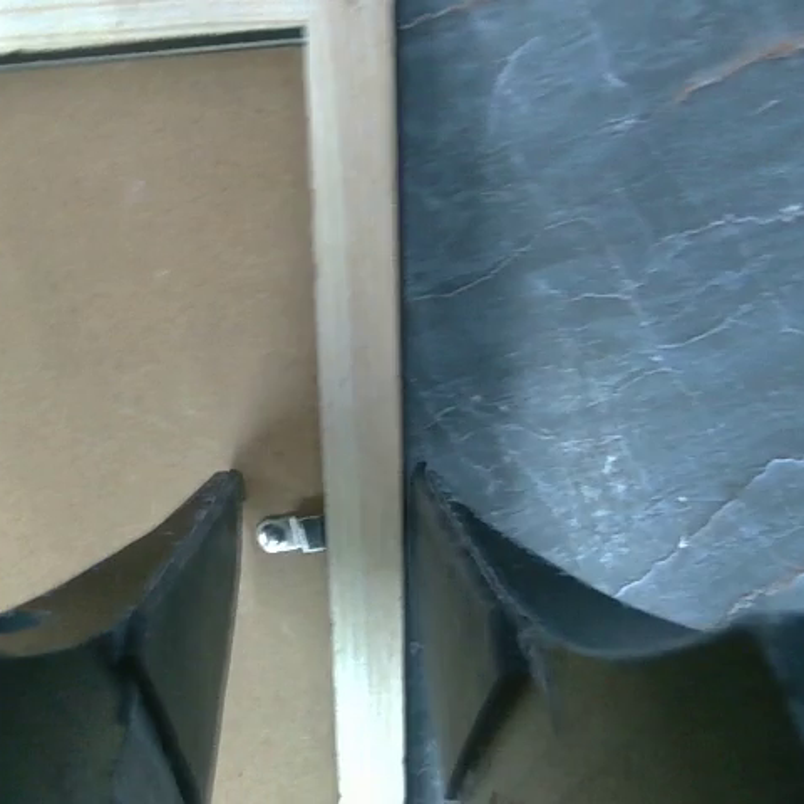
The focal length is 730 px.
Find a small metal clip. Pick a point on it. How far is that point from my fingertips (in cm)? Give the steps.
Where the fingertips would meet: pixel (325, 486), depth ≈ 15.0 cm
Small metal clip: pixel (290, 531), depth ≈ 15.8 cm
Ahead = object depth - fingertip depth = 15.8 - 15.0 = 0.8 cm
Right of the fingertips ≈ -0.8 cm
Down from the fingertips ≈ 1.1 cm
Distance = √(ahead² + right² + down²) = √(0.8² + (-0.8)² + 1.1²) = 1.6 cm
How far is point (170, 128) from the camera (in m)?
0.145
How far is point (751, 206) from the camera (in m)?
0.136
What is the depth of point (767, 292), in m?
0.139
